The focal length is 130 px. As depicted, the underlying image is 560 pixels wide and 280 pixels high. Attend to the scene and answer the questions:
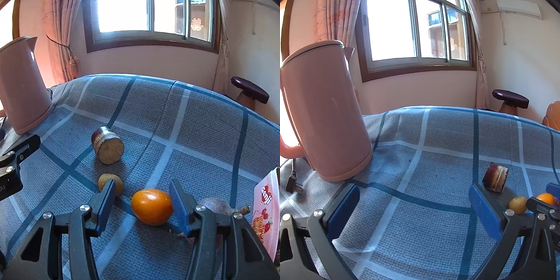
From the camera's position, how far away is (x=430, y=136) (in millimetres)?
251

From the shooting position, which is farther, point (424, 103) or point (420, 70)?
point (424, 103)

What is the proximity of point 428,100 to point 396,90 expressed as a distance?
0.422m

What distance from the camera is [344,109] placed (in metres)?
0.180

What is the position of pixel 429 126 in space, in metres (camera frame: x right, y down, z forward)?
(0.019, -0.027, 0.259)

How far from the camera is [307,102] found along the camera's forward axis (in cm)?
13.1

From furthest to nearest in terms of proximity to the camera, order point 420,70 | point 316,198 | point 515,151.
1. point 420,70
2. point 515,151
3. point 316,198

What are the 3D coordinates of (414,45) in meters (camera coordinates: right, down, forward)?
(-0.041, -0.943, 1.070)

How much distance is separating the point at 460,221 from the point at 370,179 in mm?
153

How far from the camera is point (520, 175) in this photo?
0.178 m

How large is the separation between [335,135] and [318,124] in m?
0.034

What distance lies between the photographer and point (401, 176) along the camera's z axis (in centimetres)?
19.3

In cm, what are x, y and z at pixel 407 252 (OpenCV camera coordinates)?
(-1.2, 11.9, 10.2)

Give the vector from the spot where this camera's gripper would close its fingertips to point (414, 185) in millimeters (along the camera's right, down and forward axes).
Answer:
(-1, 24, 56)

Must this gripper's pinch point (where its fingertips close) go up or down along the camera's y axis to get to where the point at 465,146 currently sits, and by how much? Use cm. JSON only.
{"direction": "up", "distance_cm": 2.9}

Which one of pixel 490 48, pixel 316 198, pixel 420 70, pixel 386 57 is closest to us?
pixel 316 198

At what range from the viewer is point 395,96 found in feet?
3.541

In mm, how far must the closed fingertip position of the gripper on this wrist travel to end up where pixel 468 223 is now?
90

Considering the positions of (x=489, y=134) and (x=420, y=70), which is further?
(x=420, y=70)

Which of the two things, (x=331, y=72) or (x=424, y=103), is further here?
(x=424, y=103)

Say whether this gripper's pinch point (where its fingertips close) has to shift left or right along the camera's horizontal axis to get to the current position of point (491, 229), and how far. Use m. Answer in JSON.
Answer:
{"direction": "right", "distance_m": 0.056}

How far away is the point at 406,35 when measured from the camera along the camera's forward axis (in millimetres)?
981

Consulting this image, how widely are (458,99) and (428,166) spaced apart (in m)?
1.737

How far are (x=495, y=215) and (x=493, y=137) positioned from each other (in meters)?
0.200

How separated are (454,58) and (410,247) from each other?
2014 millimetres

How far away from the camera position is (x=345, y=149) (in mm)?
192

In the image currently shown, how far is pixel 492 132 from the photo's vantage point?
0.235 metres
